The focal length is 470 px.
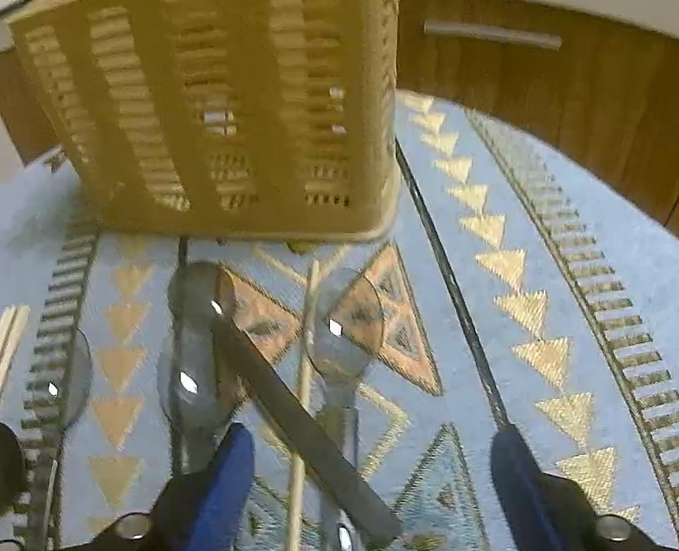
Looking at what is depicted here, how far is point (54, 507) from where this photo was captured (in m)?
0.16

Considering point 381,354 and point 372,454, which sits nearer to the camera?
point 372,454

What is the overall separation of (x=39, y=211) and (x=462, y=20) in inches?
16.49

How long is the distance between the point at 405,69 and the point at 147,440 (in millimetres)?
444

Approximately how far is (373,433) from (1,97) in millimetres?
719

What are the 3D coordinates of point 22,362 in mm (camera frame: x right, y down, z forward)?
(-173, 42, 210)

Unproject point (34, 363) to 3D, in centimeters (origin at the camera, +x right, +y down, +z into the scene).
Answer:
(-16.3, 4.2, 20.8)

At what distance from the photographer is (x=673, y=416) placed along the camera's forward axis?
0.16 meters

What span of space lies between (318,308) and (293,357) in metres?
0.03

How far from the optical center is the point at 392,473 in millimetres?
163

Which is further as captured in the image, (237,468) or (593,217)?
(593,217)

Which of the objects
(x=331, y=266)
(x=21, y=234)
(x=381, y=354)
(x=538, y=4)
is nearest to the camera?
(x=381, y=354)

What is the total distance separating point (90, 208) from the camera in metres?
0.29

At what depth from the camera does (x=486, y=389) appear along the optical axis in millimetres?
181

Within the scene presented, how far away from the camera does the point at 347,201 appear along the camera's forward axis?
0.732 ft

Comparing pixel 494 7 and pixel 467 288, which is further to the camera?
pixel 494 7

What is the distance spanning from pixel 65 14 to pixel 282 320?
0.571 feet

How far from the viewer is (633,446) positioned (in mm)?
156

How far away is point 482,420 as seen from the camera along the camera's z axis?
0.17m

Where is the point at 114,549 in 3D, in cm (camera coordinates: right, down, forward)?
(-4.2, 4.7, 6.7)

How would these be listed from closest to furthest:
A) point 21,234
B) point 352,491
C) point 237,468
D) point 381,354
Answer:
point 237,468 → point 352,491 → point 381,354 → point 21,234

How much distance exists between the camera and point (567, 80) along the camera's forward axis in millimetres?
443

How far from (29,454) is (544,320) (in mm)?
251
